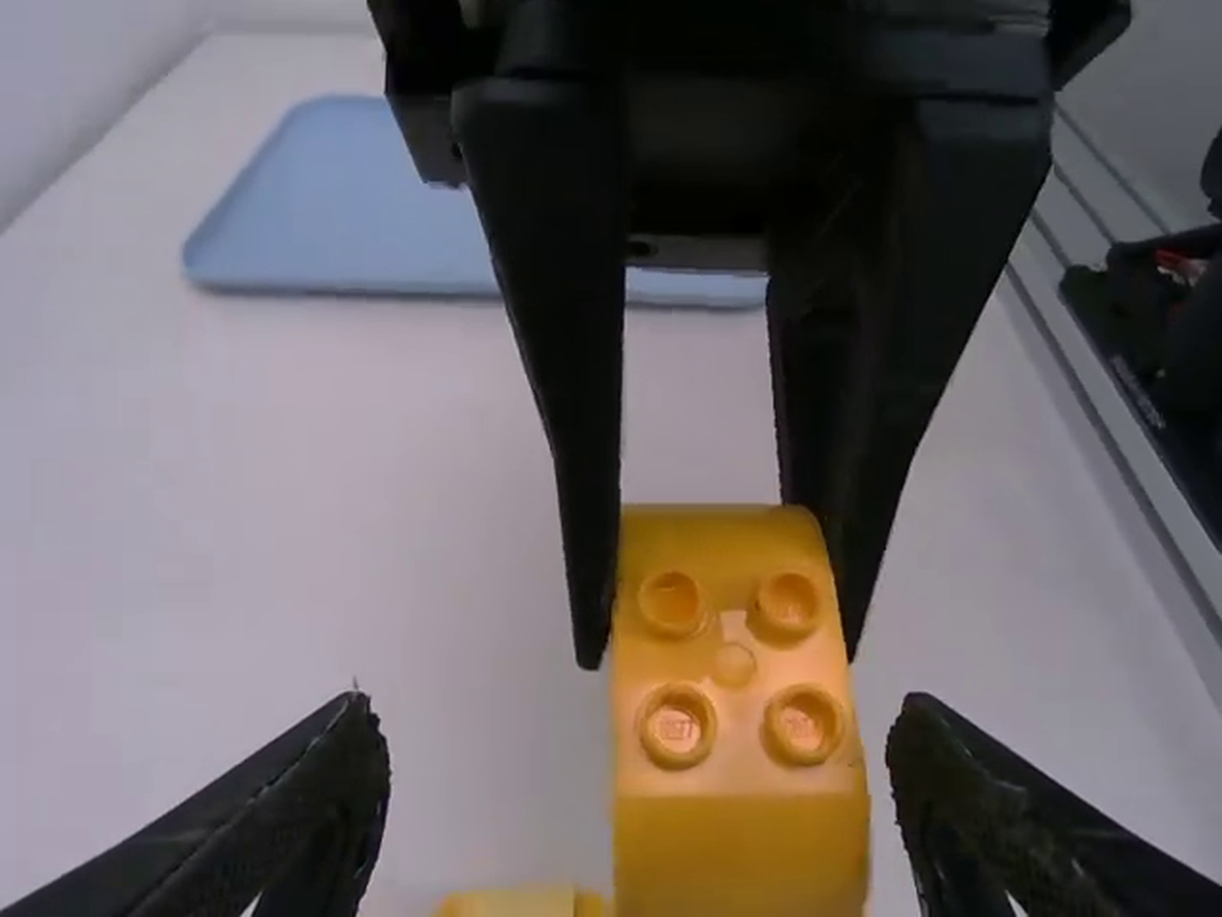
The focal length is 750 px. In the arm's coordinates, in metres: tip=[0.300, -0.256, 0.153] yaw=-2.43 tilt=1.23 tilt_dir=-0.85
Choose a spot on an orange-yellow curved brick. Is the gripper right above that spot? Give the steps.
Orange-yellow curved brick: pixel (739, 768)
Where the gripper would land: (631, 736)
Error right in the picture ≈ 0.015 m
Error up in the picture ≈ -0.005 m
Picture right, in the arm's axes = (cos(yaw), sin(yaw)) = (cos(-2.43), sin(-2.43)) = (-0.757, -0.653)
Picture up, in the arm's axes = (-sin(yaw), cos(yaw)) = (0.653, -0.757)
Move = error right × picture right + error up × picture up = 0.015 × (-0.757, -0.653) + (-0.005) × (0.653, -0.757) = (-0.015, -0.006) m
Goal = tip + move = (0.300, -0.256) + (-0.015, -0.006) = (0.285, -0.262) m
Distance to move = √((-0.015)² + (-0.006)²) = 0.016 m
Lined up (within 0.02 m)? 0.016 < 0.02, so yes
